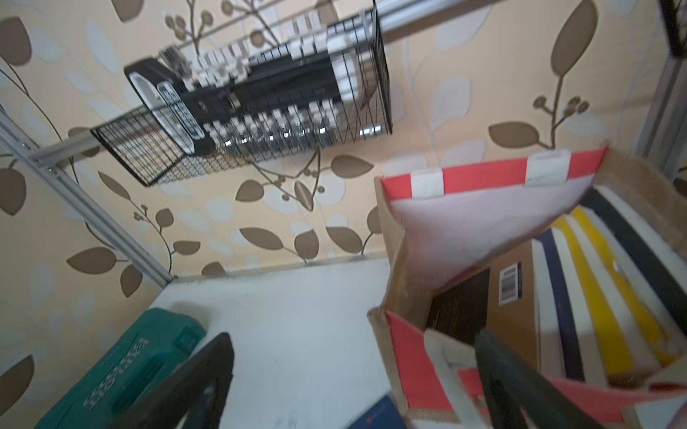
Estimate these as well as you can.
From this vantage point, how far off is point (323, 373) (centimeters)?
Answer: 40.8
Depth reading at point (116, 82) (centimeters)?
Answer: 45.3
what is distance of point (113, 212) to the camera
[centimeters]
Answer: 66.7
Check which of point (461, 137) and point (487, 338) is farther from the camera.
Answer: point (461, 137)
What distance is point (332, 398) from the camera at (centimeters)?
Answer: 37.5
